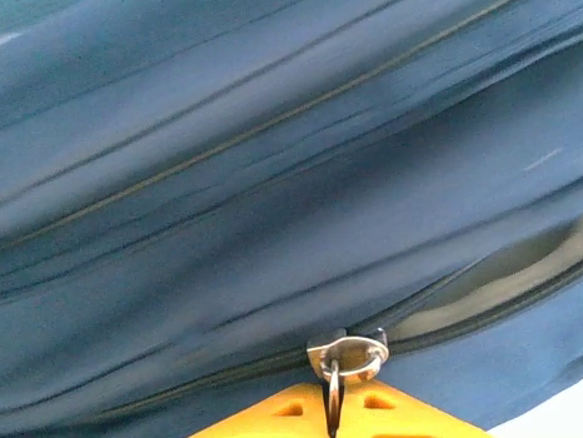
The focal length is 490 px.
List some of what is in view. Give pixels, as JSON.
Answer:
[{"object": "blue backpack", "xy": [244, 157]}]

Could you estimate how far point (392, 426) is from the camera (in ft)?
0.235

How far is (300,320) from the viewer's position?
10.2cm

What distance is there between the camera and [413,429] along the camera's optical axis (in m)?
0.070

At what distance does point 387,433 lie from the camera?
0.070 m

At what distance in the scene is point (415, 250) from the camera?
0.327 feet

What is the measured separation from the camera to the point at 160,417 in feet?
0.360

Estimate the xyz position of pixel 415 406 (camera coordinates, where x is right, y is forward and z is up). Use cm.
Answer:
(2.0, 7.8, -3.1)

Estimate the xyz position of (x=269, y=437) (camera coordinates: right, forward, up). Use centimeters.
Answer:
(-0.3, 7.1, -3.2)

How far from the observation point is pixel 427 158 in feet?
0.310

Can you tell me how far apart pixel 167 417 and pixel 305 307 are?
0.134 ft

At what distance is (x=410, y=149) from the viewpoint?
9.4 centimetres
